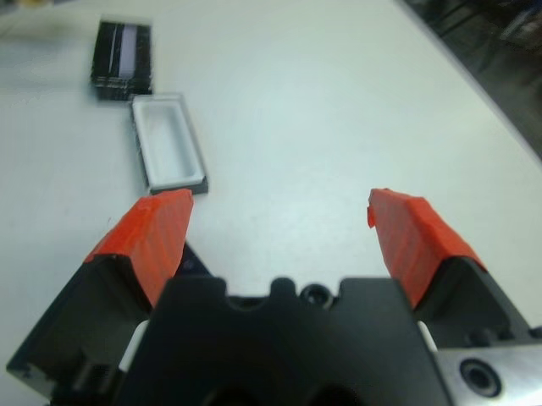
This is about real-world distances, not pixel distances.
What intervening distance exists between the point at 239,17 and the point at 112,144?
26.0 centimetres

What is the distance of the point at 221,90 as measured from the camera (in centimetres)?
27.6

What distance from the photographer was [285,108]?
0.29m

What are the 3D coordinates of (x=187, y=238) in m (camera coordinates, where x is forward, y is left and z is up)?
(0.202, 0.073, -0.015)

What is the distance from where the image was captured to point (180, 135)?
0.22 meters

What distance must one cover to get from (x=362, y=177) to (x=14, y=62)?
355 mm

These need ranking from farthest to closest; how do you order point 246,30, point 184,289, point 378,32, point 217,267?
point 378,32
point 246,30
point 217,267
point 184,289

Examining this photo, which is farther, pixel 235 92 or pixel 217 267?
pixel 235 92

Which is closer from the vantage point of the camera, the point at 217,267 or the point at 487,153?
the point at 217,267

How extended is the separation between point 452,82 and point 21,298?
601 mm

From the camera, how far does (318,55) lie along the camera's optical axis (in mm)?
358

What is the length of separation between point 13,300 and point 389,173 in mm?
344

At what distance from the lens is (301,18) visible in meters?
0.39

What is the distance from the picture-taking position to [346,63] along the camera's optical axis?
369 millimetres

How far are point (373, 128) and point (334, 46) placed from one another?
0.16 meters

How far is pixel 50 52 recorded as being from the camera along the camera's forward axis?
0.769 ft

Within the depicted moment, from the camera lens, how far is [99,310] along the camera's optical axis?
66 millimetres

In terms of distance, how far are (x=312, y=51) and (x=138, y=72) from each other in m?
0.24

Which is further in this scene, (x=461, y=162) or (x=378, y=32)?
(x=378, y=32)

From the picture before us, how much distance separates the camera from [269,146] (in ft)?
0.86

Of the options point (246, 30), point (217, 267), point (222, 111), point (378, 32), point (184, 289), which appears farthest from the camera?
point (378, 32)

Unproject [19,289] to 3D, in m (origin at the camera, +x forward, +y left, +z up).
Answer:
(0.158, 0.168, -0.046)

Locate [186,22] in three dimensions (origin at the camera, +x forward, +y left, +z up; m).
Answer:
(0.305, 0.113, 0.240)
